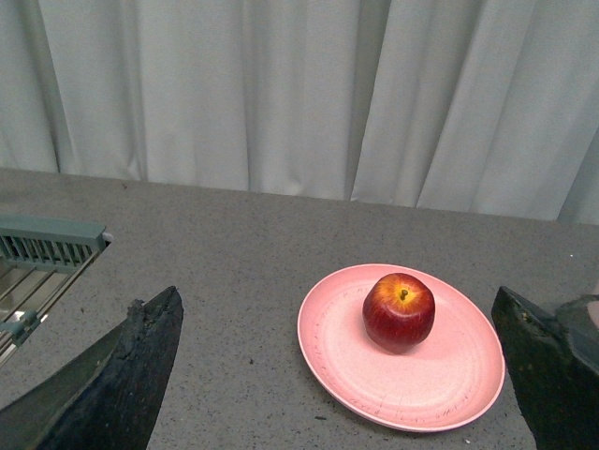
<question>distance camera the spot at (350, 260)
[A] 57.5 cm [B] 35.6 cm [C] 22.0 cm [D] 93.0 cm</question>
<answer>A</answer>
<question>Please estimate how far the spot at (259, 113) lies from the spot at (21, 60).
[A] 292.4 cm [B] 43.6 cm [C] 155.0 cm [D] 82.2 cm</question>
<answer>B</answer>
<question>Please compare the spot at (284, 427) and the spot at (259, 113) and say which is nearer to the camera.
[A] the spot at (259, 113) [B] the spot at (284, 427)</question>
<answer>B</answer>
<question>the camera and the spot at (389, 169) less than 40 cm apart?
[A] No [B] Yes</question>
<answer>A</answer>
